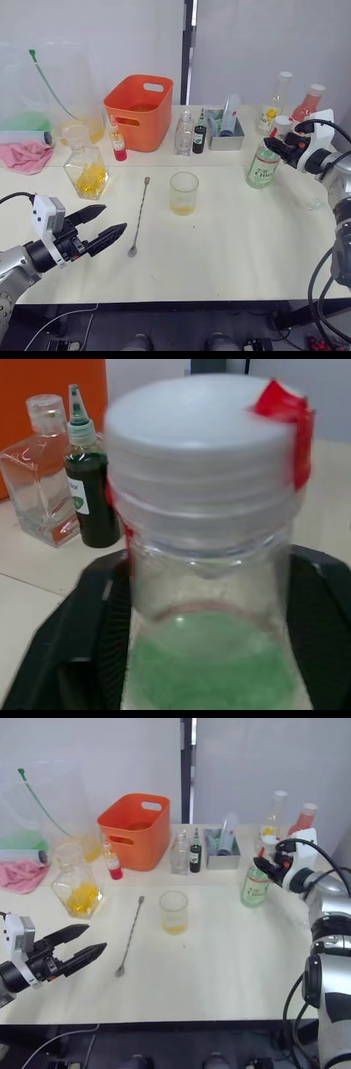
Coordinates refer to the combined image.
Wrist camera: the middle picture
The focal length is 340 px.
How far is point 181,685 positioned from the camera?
0.095 m

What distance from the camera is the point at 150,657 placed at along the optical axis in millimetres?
97

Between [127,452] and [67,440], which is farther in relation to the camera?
[67,440]

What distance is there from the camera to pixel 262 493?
63 millimetres

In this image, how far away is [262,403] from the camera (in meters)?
0.067

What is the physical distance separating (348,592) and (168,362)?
59.1 centimetres

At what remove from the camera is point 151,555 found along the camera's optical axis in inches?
3.04

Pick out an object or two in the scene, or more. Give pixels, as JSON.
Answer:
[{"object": "cap", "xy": [199, 421]}]

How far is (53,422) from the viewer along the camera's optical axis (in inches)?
11.54

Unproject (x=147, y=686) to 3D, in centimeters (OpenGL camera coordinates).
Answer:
(-0.8, -4.4, -9.9)

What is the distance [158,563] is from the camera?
0.078 meters

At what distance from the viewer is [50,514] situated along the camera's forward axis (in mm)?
315

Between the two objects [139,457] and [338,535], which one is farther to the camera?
[338,535]

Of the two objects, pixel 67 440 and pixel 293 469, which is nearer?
pixel 293 469

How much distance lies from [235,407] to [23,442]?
284mm

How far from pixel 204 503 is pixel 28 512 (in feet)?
0.965

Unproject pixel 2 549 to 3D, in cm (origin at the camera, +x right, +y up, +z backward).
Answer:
(-16.6, -1.4, -32.7)

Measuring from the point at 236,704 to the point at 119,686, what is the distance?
35mm
